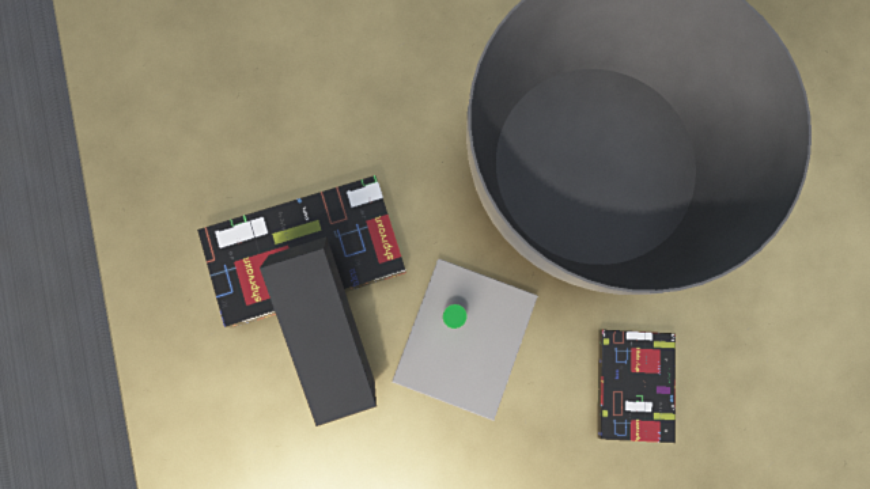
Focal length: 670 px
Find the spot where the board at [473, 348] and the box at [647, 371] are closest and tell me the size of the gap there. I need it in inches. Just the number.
2.0
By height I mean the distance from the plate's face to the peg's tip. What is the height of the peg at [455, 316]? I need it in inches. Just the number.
0.5
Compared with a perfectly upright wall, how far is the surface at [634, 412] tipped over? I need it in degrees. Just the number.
90
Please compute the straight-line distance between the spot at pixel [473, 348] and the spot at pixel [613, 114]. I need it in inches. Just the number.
8.2
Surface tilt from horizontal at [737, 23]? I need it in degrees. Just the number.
87
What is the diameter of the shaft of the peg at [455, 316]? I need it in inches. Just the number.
0.7
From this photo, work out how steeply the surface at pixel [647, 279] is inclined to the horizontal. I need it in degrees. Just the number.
71
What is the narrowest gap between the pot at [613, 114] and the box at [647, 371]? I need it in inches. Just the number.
1.5
